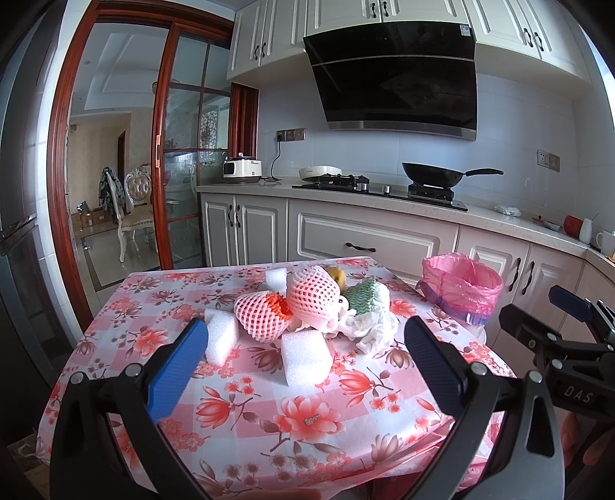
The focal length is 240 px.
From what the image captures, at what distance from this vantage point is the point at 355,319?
38.9cm

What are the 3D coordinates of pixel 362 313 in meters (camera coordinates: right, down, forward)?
(0.104, 0.112, 0.423)

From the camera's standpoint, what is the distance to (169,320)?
42.0 cm

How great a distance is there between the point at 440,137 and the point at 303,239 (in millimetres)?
978

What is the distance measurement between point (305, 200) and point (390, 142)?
27.83 inches

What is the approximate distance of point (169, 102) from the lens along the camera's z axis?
120.6cm

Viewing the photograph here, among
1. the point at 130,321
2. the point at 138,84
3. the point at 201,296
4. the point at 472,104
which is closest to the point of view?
the point at 130,321

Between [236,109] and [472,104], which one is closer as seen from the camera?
[472,104]

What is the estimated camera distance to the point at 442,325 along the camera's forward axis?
0.430m

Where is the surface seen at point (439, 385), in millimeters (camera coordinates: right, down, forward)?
(52, 52, 71)

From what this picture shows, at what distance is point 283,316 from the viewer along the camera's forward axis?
1.192ft

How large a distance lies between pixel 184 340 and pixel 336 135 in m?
1.596

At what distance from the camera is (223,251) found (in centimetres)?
148.9

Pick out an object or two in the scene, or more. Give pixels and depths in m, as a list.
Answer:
- green patterned wrapper (364,297): 0.446 m
- floral tablecloth (308,415): 0.256 m

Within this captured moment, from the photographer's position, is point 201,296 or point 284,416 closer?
point 284,416

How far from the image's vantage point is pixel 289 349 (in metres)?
0.310

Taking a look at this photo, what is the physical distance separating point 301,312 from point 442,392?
298 mm

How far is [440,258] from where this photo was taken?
63.4 centimetres
